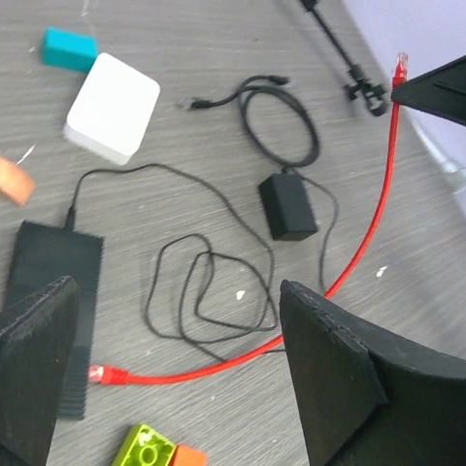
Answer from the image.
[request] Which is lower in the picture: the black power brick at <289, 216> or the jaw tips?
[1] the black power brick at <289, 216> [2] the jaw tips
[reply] 2
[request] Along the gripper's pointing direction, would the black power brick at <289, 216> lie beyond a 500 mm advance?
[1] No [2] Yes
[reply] 1
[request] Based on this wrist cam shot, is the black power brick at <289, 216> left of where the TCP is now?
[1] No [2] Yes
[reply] 1
